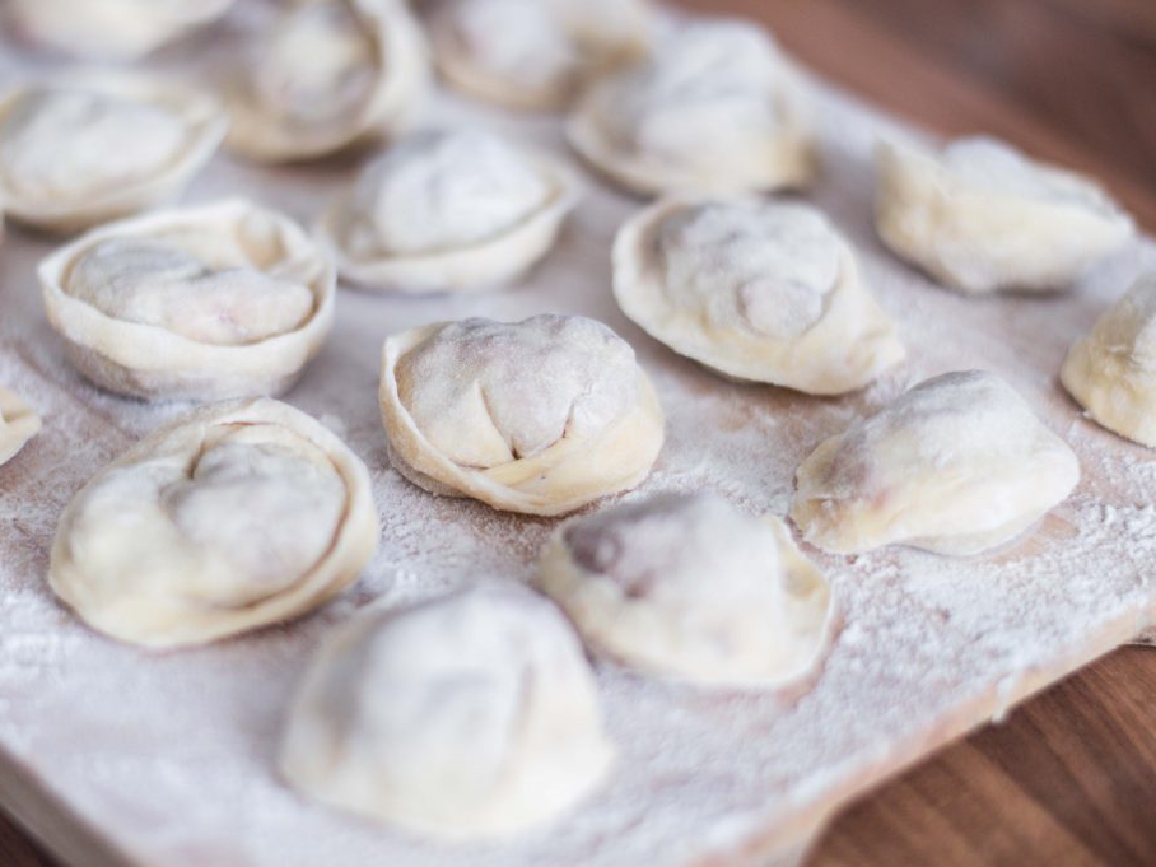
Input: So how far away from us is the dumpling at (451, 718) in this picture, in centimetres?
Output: approx. 25.3 cm
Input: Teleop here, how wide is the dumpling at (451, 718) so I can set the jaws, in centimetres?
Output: approx. 3.9 cm
